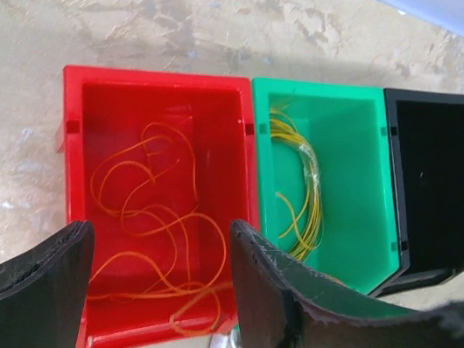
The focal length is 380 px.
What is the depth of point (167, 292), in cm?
29.1
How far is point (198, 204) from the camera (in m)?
0.306
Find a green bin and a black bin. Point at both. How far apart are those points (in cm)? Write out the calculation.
Green bin: pixel (335, 113), depth: about 32.1 cm
Black bin: pixel (435, 126), depth: about 36.6 cm
Offset across the image: about 11.8 cm
Depth offset = 36.6 - 32.1 = 4.5 cm
Total distance = sqrt(offset across the image^2 + depth offset^2) = sqrt(11.8^2 + 4.5^2) = 12.6 cm
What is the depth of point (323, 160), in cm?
34.4
